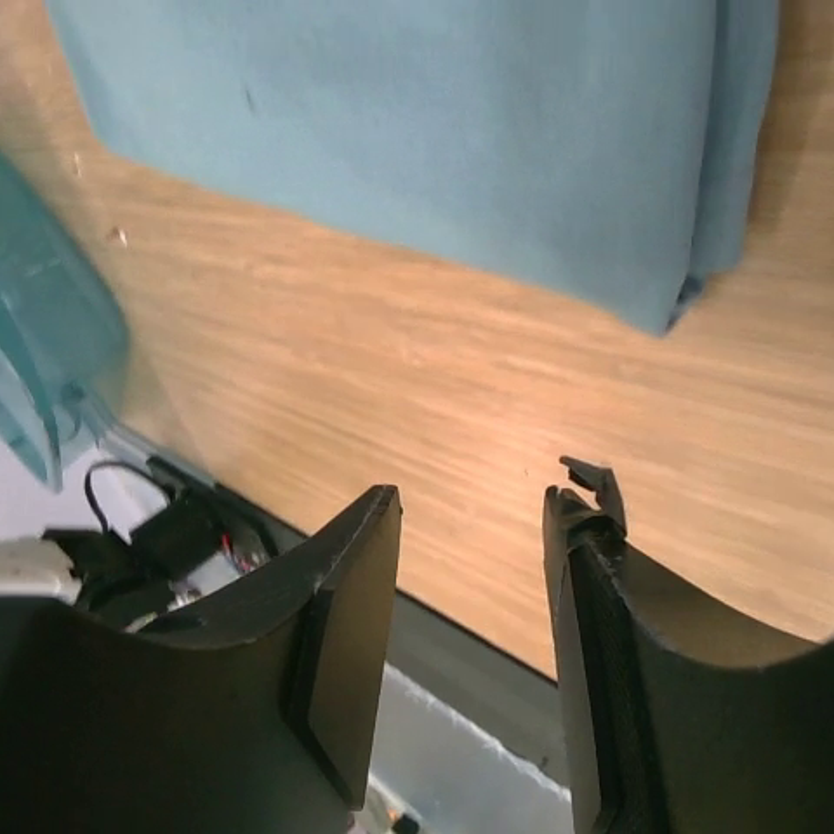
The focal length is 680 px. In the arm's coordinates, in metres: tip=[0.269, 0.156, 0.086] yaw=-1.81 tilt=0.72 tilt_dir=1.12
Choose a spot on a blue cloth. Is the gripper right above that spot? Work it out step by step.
Blue cloth: pixel (551, 143)
Going straight down, the gripper lands at: (648, 343)
Error right in the image: about -0.021 m
Error up in the image: about 0.059 m
Image right, in the arm's axes = (cos(yaw), sin(yaw)) = (cos(-1.81), sin(-1.81)) = (-0.237, -0.972)
Image up, in the arm's axes = (-sin(yaw), cos(yaw)) = (0.972, -0.237)
Move = error right * image right + error up * image up = -0.021 * (-0.237, -0.972) + 0.059 * (0.972, -0.237) = (0.062, 0.006) m
New position = tip + move = (0.269, 0.156) + (0.062, 0.006) = (0.331, 0.162) m
Length of the move = sqrt(0.062^2 + 0.006^2) = 0.062 m
Lined up (within 0.02 m)? 0.062 >= 0.02, so no
